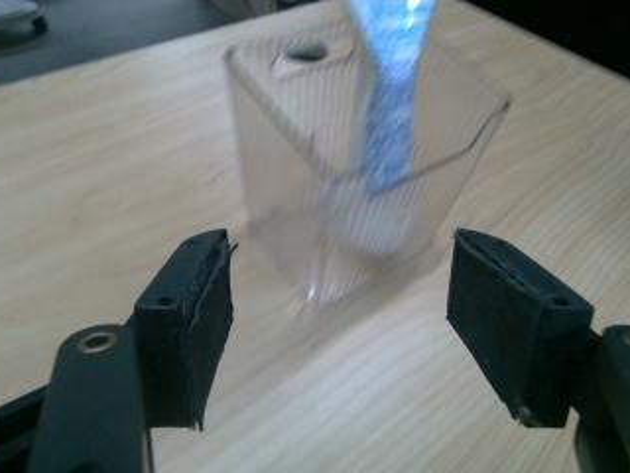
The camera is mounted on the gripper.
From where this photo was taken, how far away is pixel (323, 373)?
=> 22.1cm
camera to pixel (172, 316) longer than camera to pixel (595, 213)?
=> nope
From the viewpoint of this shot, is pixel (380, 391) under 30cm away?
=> yep
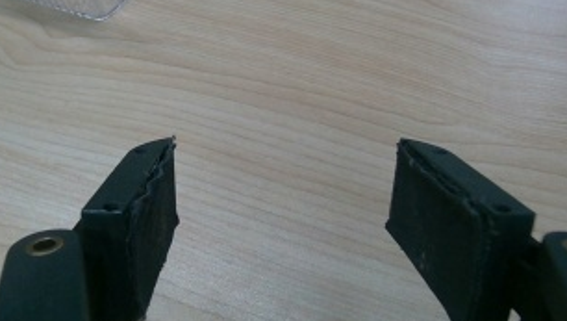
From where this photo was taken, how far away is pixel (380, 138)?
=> 18.5cm
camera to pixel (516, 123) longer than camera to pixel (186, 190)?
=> yep
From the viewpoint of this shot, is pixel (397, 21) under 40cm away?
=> yep
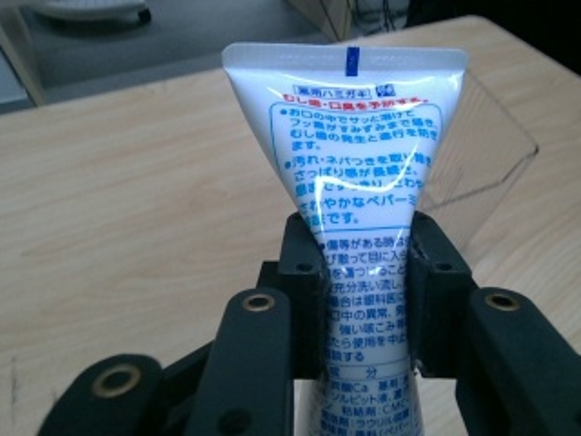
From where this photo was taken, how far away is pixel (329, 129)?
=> 9.3cm
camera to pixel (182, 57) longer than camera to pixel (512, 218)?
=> yep
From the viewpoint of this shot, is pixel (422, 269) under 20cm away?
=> yep
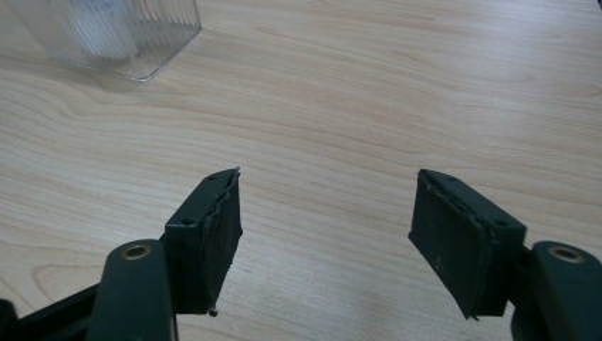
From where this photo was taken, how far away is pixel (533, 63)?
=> 22.4cm
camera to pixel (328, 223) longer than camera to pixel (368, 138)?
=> nope
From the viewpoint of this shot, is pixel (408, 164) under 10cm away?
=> nope
